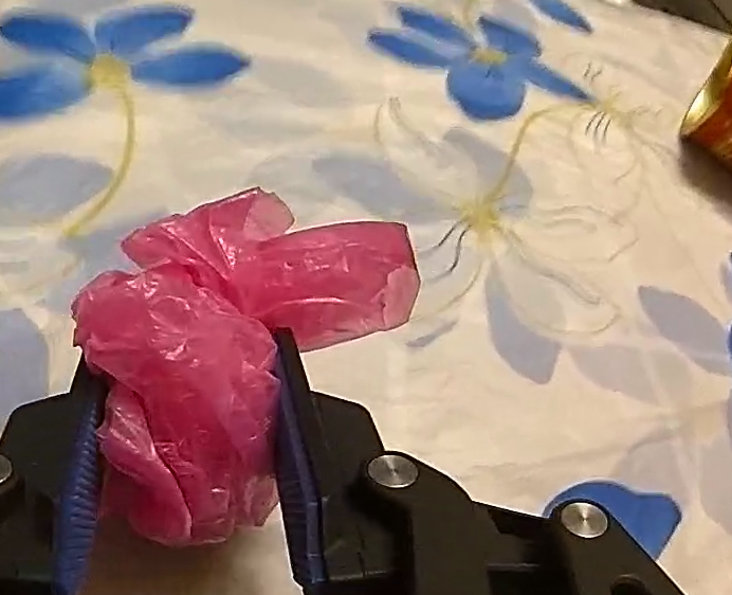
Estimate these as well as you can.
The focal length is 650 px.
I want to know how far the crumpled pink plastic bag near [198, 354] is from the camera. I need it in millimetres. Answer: Its depth is about 98mm.
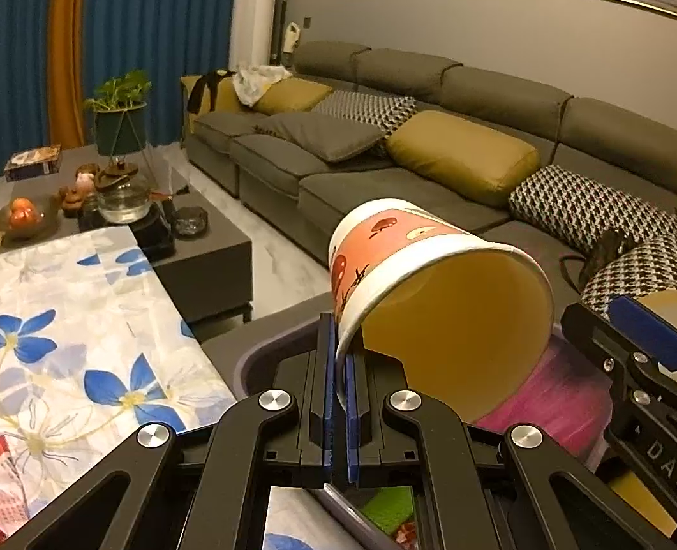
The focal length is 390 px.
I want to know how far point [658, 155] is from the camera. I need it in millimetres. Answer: Its depth is about 1099mm.
